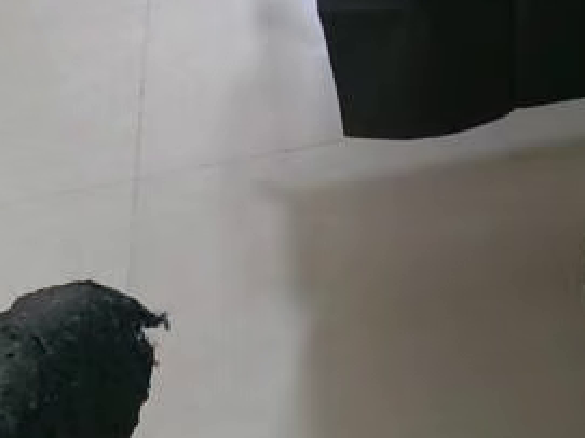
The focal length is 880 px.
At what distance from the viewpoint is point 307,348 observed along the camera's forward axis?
105.7 cm

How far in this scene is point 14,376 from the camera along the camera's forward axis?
7.6 cm

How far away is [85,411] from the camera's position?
0.086 metres

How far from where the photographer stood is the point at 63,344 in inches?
3.29

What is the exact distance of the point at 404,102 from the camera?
0.984 metres

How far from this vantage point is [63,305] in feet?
0.288

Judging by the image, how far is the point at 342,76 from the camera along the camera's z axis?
3.269 ft

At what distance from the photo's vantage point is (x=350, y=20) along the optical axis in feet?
3.045

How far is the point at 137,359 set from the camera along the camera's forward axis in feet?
0.333
